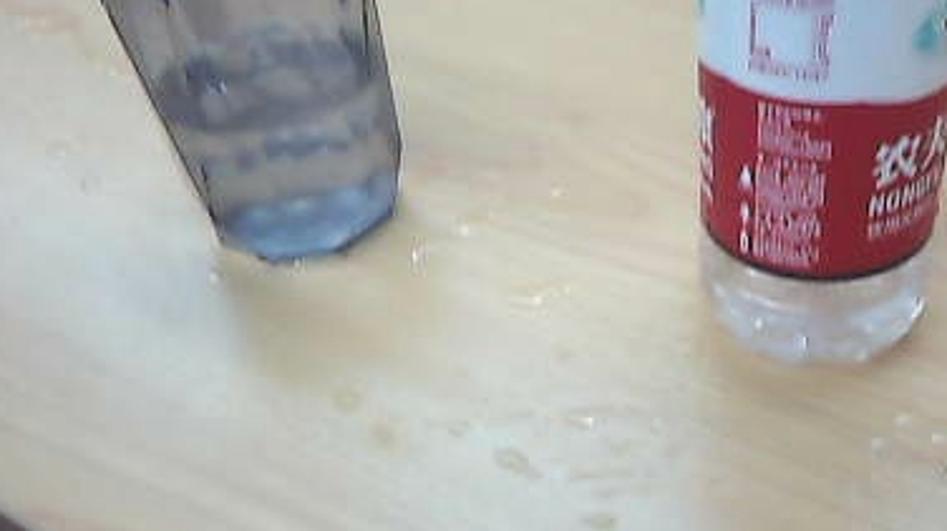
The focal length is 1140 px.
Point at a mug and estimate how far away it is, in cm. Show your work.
Pixel: (253, 69)
Opposite edges: (143, 89), (384, 48)
Size in the image = √((384 - 143)² + (89 - 48)²) = 244 px
True size ≈ 7.3 cm
Depth = focal length × true size / size in the image = 1140 × 7.3 / 244 = 34.1 cm
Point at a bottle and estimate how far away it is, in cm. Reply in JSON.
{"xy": [839, 46], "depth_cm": 24.4}
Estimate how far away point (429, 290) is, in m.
0.360
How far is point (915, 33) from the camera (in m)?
0.245
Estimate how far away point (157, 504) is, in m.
0.300
